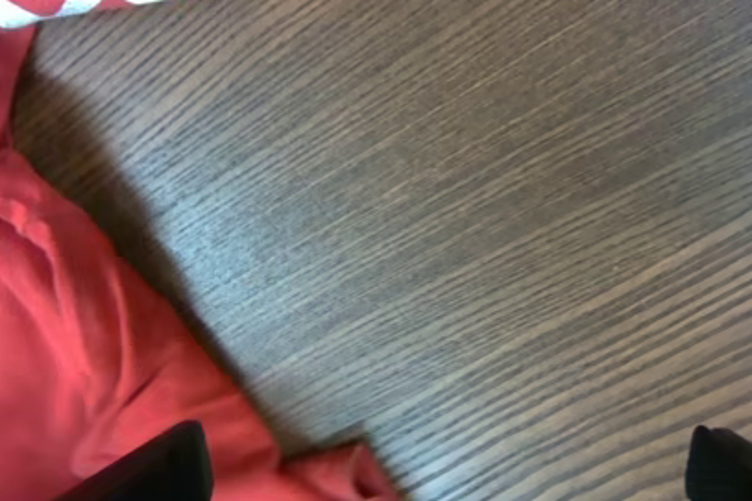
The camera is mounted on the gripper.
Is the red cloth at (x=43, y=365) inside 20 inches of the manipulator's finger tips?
Yep.
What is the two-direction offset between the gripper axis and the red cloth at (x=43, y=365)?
Left: 5.8 inches, down: 2.3 inches.
